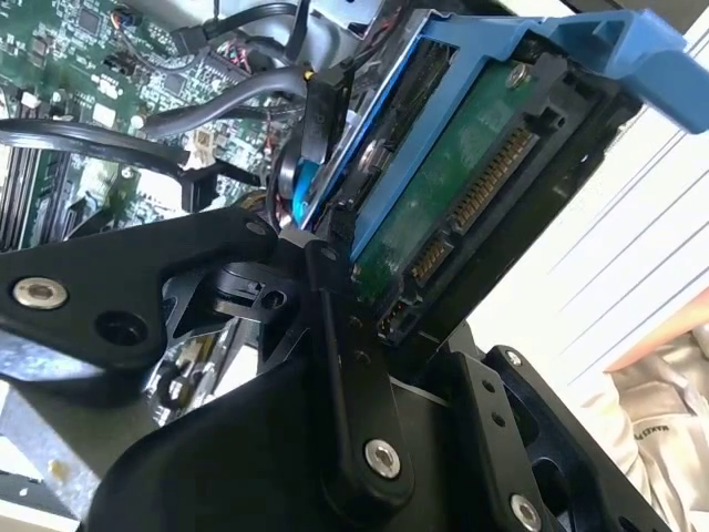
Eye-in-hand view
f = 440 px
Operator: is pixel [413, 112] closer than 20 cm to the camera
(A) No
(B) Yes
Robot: B
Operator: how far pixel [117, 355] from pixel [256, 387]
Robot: 2.2 cm.
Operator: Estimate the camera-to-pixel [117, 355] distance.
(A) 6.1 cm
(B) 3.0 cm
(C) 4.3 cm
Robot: A
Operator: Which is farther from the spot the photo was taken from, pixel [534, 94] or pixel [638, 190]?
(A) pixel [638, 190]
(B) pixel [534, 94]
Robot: A
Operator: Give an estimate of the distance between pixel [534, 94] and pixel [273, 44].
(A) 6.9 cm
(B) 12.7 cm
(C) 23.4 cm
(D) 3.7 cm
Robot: C
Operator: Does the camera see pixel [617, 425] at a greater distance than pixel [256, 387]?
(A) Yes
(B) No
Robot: A
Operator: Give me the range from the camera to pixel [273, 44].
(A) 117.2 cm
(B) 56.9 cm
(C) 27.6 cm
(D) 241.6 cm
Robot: C
